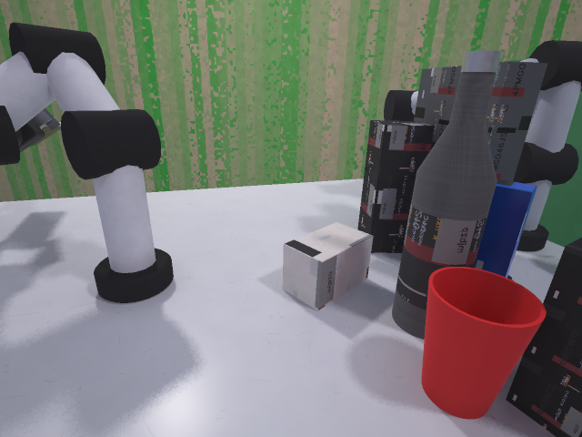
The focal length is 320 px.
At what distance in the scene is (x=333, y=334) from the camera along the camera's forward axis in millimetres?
377

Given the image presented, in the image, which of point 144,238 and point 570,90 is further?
point 570,90

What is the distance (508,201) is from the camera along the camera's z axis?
0.372 metres

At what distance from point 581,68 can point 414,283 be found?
1.479ft

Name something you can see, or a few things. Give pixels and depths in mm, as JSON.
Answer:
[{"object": "cup", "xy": [472, 343], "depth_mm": 246}, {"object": "box", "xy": [391, 180], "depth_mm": 519}, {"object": "bottle", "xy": [449, 195], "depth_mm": 311}]

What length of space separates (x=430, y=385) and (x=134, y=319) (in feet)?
1.097

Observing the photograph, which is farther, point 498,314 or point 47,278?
point 47,278

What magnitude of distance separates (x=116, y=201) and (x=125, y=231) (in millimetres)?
40

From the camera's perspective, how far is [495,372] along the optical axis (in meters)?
0.253

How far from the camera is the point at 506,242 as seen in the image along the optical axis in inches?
15.14

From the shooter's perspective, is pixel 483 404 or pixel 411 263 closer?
pixel 483 404

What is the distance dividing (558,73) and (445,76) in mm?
177

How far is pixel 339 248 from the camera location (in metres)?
0.424

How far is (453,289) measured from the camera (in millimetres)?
312

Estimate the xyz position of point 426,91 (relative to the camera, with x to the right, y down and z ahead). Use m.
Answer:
(0.228, -0.213, 0.540)

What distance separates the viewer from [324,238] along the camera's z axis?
0.448 m

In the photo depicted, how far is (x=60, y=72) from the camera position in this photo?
38.0cm

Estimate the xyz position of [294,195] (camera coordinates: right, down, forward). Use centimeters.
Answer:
(0.9, -6.2, 86.4)
